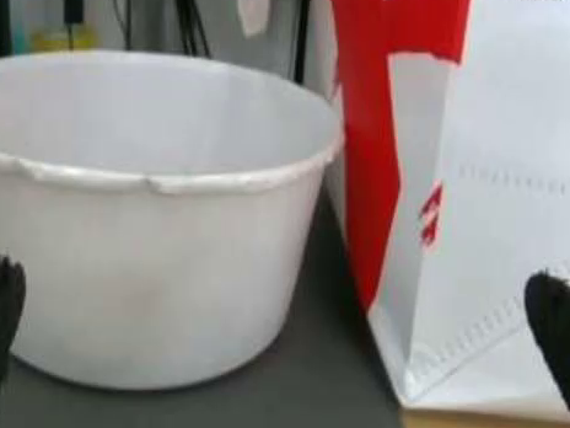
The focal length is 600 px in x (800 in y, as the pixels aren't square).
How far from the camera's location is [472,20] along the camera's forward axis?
10.09 inches

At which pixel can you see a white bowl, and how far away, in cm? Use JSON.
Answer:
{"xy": [133, 206], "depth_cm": 24.8}

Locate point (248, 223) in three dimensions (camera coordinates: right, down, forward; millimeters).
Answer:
(-17, 3, 274)

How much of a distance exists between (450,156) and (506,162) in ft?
0.08

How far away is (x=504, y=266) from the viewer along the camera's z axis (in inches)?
11.26

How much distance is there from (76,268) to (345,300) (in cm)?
19.4

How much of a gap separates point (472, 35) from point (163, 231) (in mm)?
141

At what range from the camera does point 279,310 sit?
1.071 ft

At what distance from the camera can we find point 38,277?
260 mm

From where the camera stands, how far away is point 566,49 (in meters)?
0.26

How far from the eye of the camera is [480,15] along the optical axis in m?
0.26

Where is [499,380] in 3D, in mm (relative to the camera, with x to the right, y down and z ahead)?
(105, 62, 302)

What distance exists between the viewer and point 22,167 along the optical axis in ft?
0.78

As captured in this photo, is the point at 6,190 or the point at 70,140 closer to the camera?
the point at 6,190

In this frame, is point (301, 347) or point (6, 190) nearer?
point (6, 190)

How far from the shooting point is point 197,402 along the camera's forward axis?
11.54 inches

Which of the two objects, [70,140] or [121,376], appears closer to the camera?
[121,376]

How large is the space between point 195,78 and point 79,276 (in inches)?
8.21
